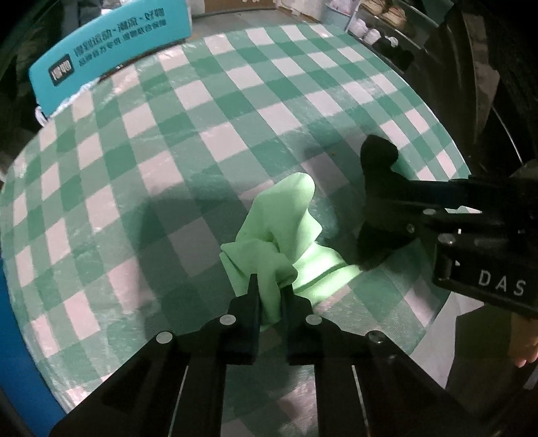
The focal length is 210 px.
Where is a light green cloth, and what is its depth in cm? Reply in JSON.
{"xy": [275, 244], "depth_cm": 11.5}
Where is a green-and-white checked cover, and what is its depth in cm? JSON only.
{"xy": [122, 202], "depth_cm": 13.4}
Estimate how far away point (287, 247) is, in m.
0.112
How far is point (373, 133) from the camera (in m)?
0.184
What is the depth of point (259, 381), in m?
0.110
